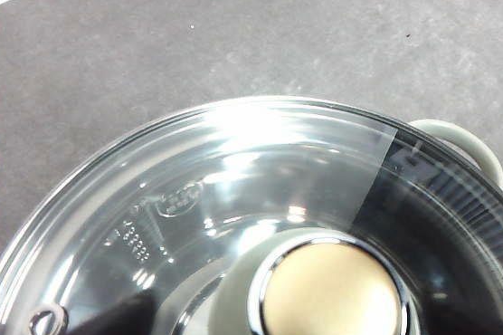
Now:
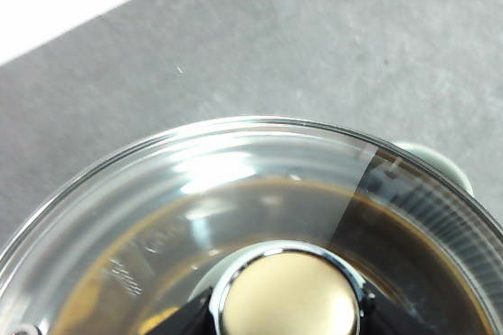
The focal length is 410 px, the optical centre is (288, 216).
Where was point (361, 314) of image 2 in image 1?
moved
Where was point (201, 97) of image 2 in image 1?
[213, 57]
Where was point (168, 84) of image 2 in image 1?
[179, 41]
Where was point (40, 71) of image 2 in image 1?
[43, 16]
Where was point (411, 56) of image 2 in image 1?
[434, 31]
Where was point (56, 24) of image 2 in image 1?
out of view
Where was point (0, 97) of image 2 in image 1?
[0, 41]
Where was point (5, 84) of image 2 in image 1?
[6, 28]
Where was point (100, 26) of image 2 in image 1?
out of view
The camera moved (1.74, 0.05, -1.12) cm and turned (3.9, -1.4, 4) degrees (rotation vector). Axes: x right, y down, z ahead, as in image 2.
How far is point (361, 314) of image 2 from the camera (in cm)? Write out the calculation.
Match in image 1: it moved, so can't triangulate
Depth by eye ≈ 11.5 cm
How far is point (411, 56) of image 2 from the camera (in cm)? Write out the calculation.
Match in image 1: (434, 31)
Lens distortion: small
Without the rotation = (434, 31) rotated by (-3.9, 1.4, -4) degrees = (429, 52)
Parallax in x = 429 − 411 = 18 px
Pixels from centre = 429 − 288 = 141 px
Depth = (focal length × move right − pixels from centre × move ahead) ÷ parallax = (410 × 1.74 − 141 × (-1.12)) ÷ 18 = (713.4 − (-157.92)) ÷ 18 = 871.32 ÷ 18 = 48.4 cm
